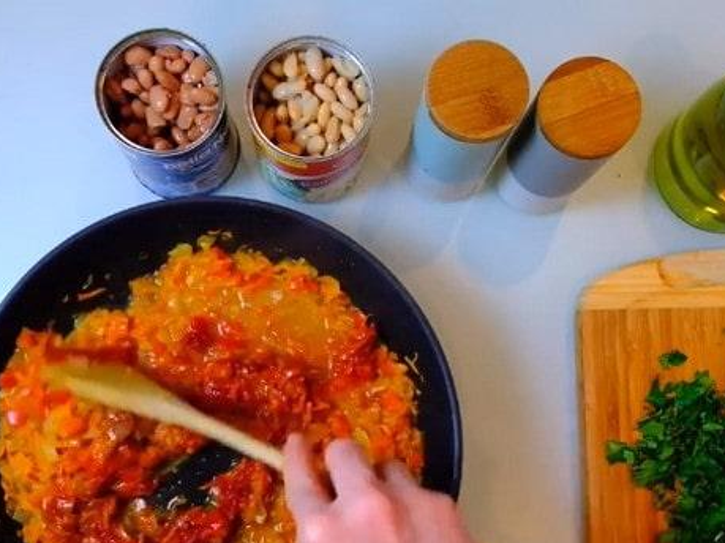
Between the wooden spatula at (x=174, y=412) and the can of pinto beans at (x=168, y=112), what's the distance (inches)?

6.8 inches

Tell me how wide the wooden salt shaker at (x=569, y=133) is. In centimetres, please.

5.0 centimetres or so.

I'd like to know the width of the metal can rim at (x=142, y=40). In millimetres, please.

Close to 75 millimetres.

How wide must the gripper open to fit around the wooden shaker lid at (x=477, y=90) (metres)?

About 0.057 metres.

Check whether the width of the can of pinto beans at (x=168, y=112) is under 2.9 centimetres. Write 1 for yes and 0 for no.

0

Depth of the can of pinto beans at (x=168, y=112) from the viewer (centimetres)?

The depth is 77.2 centimetres.

